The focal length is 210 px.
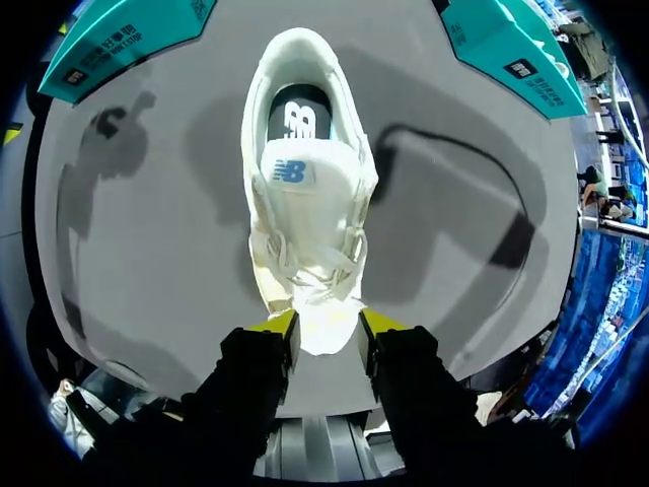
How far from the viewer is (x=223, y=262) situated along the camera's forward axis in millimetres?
222

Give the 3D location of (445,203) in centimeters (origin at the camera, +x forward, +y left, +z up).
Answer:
(24.8, -15.0, 3.9)

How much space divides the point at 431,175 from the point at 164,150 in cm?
33.2

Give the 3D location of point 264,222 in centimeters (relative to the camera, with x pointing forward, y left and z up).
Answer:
(13.6, 4.2, 0.7)

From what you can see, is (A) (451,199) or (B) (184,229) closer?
(B) (184,229)

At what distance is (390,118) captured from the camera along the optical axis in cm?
22.3

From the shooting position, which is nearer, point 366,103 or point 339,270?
point 339,270

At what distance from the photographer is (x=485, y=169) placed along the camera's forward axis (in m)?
0.251

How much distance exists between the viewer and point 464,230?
0.258 m

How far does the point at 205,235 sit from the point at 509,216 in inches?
17.73

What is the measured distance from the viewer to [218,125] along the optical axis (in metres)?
0.198

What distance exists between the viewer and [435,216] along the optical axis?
24.8 cm

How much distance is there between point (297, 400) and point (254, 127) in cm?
36.4

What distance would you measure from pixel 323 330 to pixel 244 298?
109mm

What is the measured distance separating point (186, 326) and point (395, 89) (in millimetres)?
414

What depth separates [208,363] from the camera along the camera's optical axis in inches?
9.31

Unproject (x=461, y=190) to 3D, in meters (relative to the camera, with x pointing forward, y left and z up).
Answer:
(0.249, -0.180, 0.059)

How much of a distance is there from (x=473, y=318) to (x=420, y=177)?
25.7cm

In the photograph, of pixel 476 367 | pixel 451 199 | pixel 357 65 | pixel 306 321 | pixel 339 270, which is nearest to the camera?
pixel 339 270

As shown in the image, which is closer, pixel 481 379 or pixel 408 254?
pixel 408 254

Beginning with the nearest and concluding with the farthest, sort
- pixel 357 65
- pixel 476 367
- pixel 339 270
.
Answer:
pixel 339 270, pixel 357 65, pixel 476 367

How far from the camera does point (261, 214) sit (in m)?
0.133

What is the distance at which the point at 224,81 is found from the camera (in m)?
0.189
